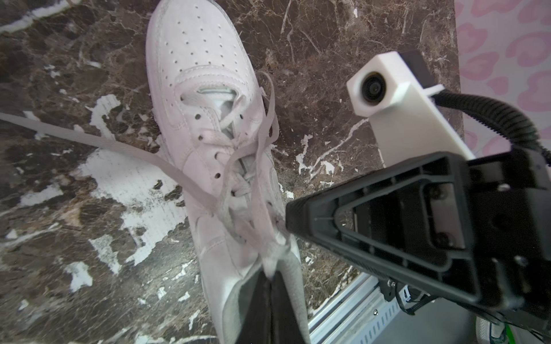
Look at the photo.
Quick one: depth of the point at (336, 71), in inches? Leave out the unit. 10.5
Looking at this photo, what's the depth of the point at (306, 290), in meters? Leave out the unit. 0.272
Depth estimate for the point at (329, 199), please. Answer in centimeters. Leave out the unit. 8.8
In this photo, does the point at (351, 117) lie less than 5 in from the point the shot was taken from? no
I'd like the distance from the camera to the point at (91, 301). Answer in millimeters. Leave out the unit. 167
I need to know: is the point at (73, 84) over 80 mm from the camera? yes
